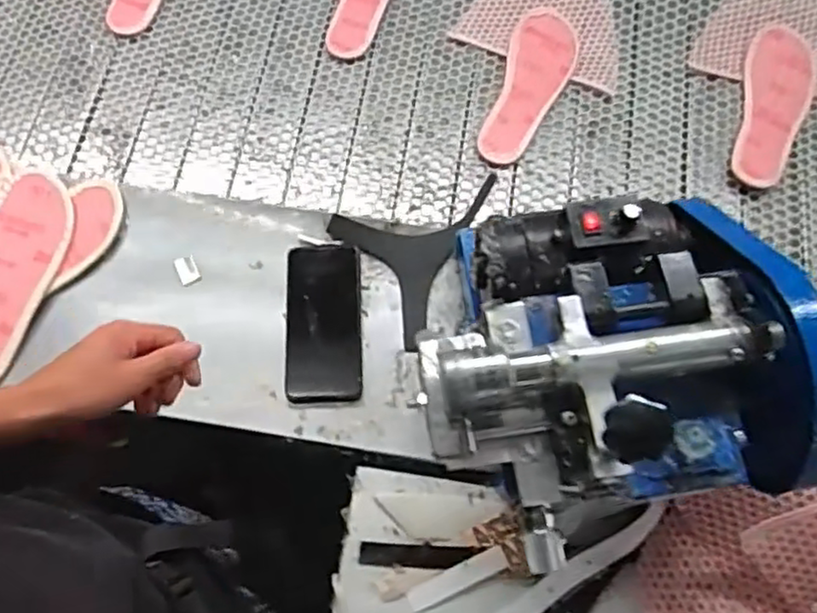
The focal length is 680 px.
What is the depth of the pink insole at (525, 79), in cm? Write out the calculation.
Edges: (556, 11), (504, 167)
Actual span ~ 20.1 cm
Span in the image = sqrt((556 - 504)**2 + (167 - 11)**2) = 164 px
Depth = focal length * actual span / span in the image = 680 * 20.1 / 164 = 83.3 cm
